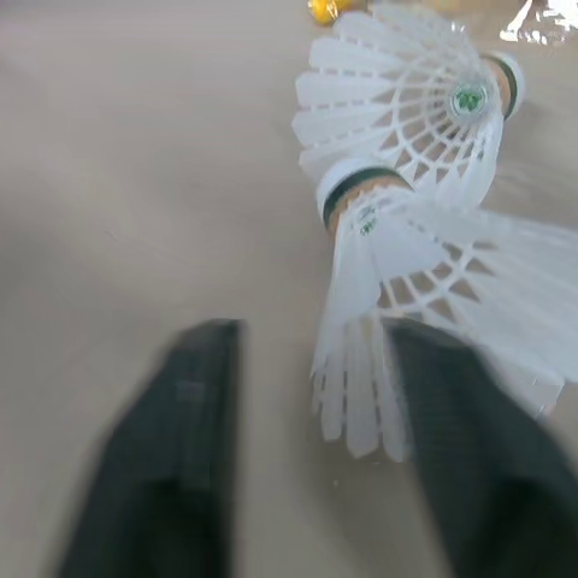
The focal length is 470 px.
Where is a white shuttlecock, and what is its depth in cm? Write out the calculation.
Position in the image: (400, 89)
Edge pixels: (296, 84), (505, 116)
Size in the image = sqrt((505 - 296)^2 + (116 - 84)^2) = 211 px
Real size: about 7.0 cm
Distance = focal length * real size / size in the image = 470 * 7.0 / 211 = 15.6 cm
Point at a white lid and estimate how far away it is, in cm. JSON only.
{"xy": [506, 59], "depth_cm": 16.6}
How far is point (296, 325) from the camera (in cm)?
12.4
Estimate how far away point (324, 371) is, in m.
0.104
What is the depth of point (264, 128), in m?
0.172
